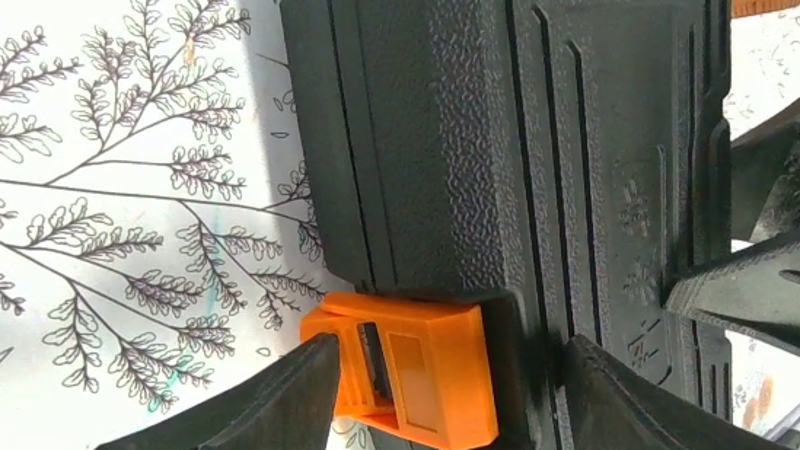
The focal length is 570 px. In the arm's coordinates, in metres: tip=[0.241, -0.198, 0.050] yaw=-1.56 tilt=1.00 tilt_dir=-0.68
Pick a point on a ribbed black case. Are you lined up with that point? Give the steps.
Ribbed black case: at (512, 82)
Going straight down, the gripper lands at: (447, 346)
Error right in the picture: about -0.001 m
Error up in the picture: about 0.064 m
Picture right, in the arm's axes = (cos(yaw), sin(yaw)) = (cos(-1.56), sin(-1.56)) = (0.011, -1.000)
Picture up, in the arm's axes = (-sin(yaw), cos(yaw)) = (1.000, 0.011)
Move = error right * picture right + error up * picture up = -0.001 * (0.011, -1.000) + 0.064 * (1.000, 0.011) = (0.064, 0.002) m
Target = tip + move = (0.241, -0.198) + (0.064, 0.002) = (0.305, -0.196) m
Distance to move = sqrt(0.064^2 + 0.002^2) = 0.064 m
Lined up (within 0.02 m)? 0.064 >= 0.02, so no
